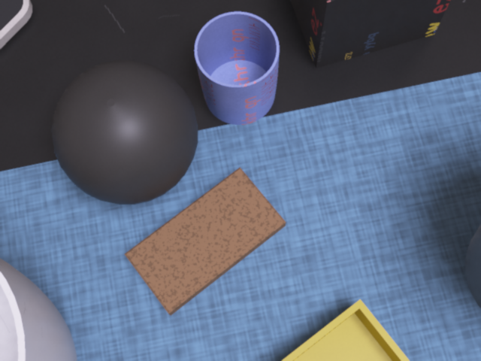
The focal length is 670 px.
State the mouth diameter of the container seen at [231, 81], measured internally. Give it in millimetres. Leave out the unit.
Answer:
31
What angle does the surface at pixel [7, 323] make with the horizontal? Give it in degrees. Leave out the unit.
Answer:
0
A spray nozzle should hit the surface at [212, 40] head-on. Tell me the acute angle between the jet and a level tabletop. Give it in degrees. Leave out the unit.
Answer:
0
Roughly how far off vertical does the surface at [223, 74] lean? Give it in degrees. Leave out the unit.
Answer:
90
